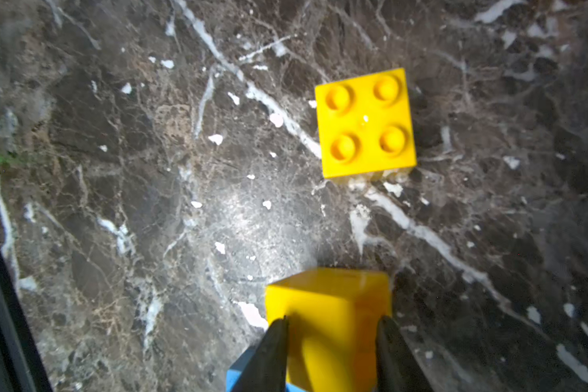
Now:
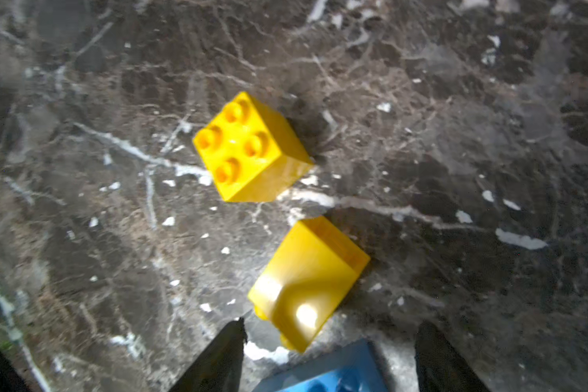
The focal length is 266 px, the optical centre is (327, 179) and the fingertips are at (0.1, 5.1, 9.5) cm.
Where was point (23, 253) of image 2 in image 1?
[28, 74]
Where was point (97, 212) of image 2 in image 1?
[135, 80]
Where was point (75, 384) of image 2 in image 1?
[42, 242]
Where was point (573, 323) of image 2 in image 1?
out of view
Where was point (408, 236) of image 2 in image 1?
[469, 300]
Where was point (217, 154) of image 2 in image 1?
[340, 121]
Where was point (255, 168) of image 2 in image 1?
[377, 164]
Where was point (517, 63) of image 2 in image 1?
out of view
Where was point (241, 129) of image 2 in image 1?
[381, 111]
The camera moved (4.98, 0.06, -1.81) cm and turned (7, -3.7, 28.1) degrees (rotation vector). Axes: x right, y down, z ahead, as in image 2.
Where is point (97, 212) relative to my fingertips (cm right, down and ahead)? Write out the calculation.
Same point in image 1: (135, 80)
Lens distortion: small
Corrected for the turn = (135, 80) rotated by (-7, 3.7, -28.1) degrees = (148, 208)
Parallax in x = 148 − 97 = 51 px
Pixels from centre = 148 − 327 = -179 px
Depth = (focal length × move right − pixels from centre × move ahead) / parallax = (266 × 4.98 − (-179) × (-1.81)) / 51 = (1324.68 − 323.99) / 51 = 1000.69 / 51 = 19.6 cm
Right of the camera = (x − centre x) × depth / focal length = (97 − 327) × 19.6 / 266 = -16.9 cm
Down from the camera = (y − centre y) × depth / focal length = (212 − 179) × 19.6 / 266 = 2.4 cm
From the fingertips = (right, down, depth) − fingertips = (-16.9, 2.4, 19.6) − (0.1, 5.1, 9.5) = (-17.0, -2.7, 10.1) cm
Between the fingers? no
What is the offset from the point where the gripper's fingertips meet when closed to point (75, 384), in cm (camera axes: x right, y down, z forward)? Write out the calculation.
Same point in image 1: (42, 242)
Lens distortion: small
Corrected for the turn = (42, 242) rotated by (-7, 3.7, -28.1) degrees = (129, 397)
Parallax in x = 129 − 75 = 54 px
Pixels from centre = 129 − 327 = -198 px
Depth = (focal length × move right − pixels from centre × move ahead) / parallax = (266 × 4.98 − (-198) × (-1.81)) / 54 = (1324.68 − 358.38) / 54 = 966.3 / 54 = 17.9 cm
Right of the camera ≈ -17.0 cm
Down from the camera ≈ 12.9 cm
From the fingertips = (right, down, depth) − fingertips = (-17.0, 12.9, 17.9) − (0.1, 5.1, 9.5) = (-17.1, 7.8, 8.4) cm
Between the fingers? no
